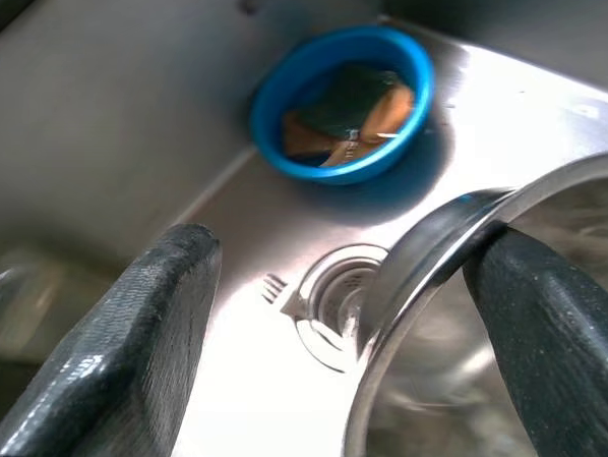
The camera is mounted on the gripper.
**Question:** Find the depth of the spot at [404, 55]. (in centimetres) Tell me briefly.
**Answer:** Approximately 32.1 cm.

**Question:** Camera distance of the spot at [401, 79], in centimetres? Tell me briefly.
**Answer:** Around 33.3 cm.

**Question:** Report the depth difference of the spot at [223, 15] with respect to the spot at [372, 376]. (in centimetres) Tell me briefly.
**Answer:** It's 23.3 cm farther away.

**Question:** Quick one: the spot at [443, 370] nearer the lens than the spot at [130, 283]?
**Answer:** no

**Question:** What's the camera's distance to the spot at [437, 268], in centimetres? Tell me briefly.
**Answer:** Around 8.7 cm.

**Question:** distance from the spot at [401, 79] to the spot at [372, 376], in centimetres? Tell me briefly.
**Answer:** About 29.8 cm, straight-line.

**Question:** Any idea how far the spot at [437, 268] is from the spot at [404, 55], in centimetres? Tell me briefly.
**Answer:** Best guess: 28.3 cm.

